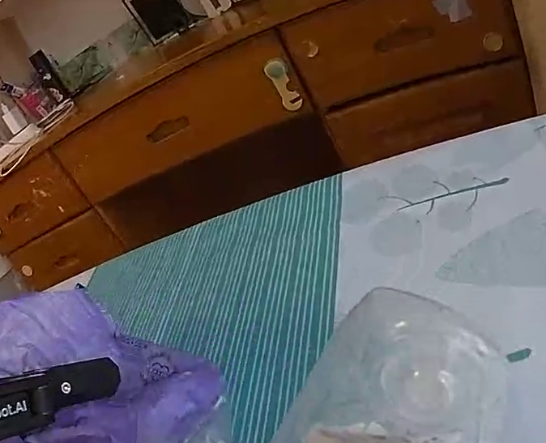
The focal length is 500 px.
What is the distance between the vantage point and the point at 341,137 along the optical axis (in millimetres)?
837

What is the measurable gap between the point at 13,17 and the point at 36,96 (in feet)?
0.966

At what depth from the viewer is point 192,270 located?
1.132ft

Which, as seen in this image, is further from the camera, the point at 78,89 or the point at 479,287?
the point at 78,89

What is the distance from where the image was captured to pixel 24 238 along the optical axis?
1.077 metres

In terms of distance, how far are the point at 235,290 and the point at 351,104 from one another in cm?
57.6

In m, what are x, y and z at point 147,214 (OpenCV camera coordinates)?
(-0.254, -0.021, 0.997)

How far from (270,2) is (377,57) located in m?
0.279

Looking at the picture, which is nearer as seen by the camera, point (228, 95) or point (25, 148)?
point (228, 95)

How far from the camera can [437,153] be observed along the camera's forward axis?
32.2cm

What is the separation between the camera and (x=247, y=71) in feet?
2.606

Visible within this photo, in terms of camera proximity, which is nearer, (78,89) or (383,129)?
(383,129)

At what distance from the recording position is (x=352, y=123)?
2.685 ft

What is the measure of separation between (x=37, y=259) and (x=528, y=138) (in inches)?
43.59

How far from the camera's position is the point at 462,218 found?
0.259 m

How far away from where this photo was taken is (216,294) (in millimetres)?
307

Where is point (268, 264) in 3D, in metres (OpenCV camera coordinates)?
(-0.003, 0.026, 0.306)

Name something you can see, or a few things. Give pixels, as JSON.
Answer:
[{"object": "clear plastic bottle", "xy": [383, 429]}]
